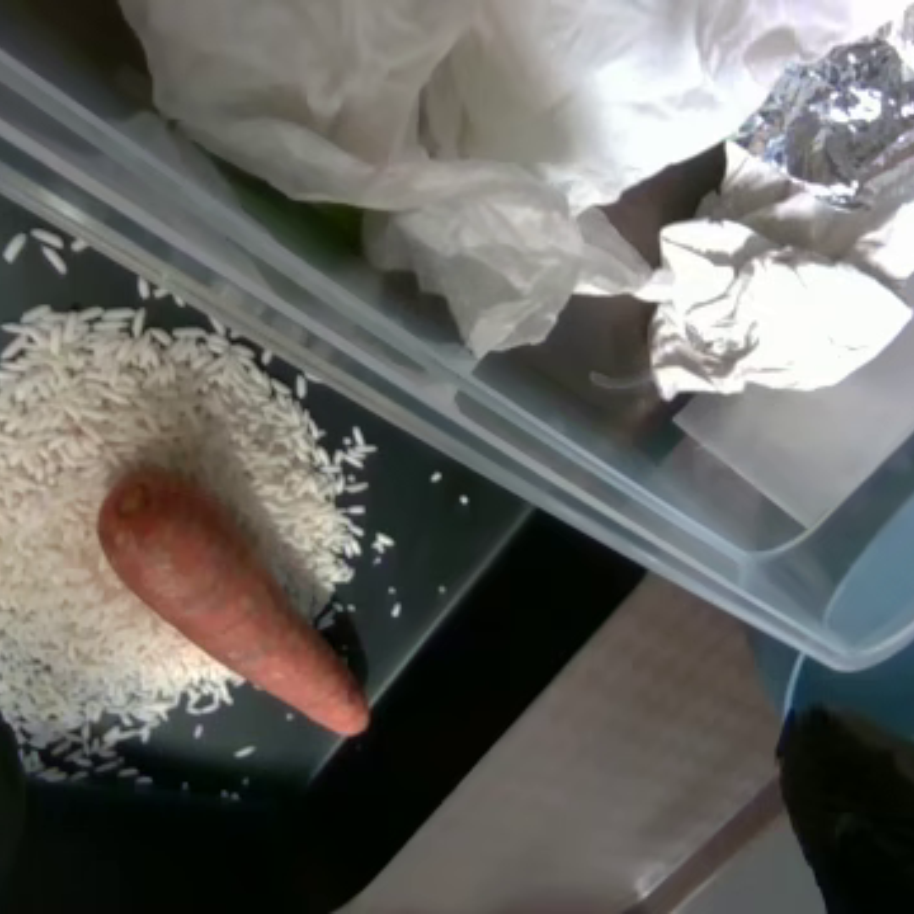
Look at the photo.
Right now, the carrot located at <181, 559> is ten centimetres from the gripper tips.
